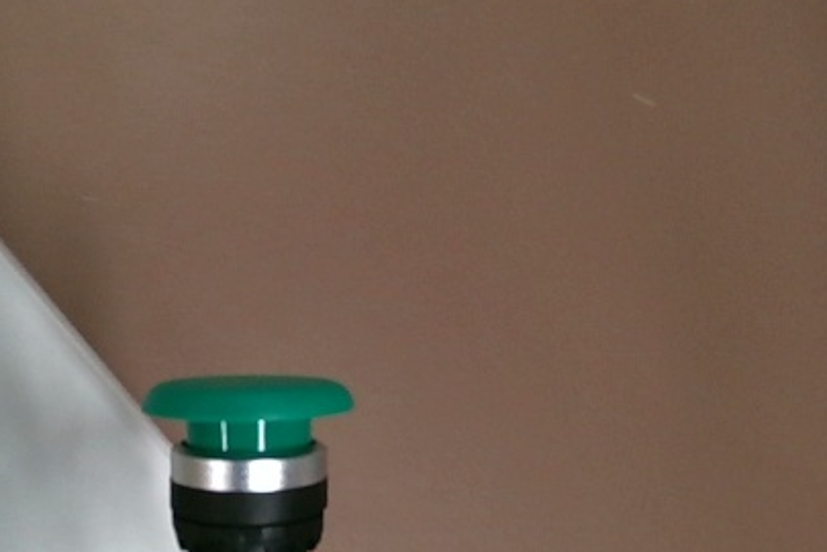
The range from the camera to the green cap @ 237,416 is fourteen centimetres.
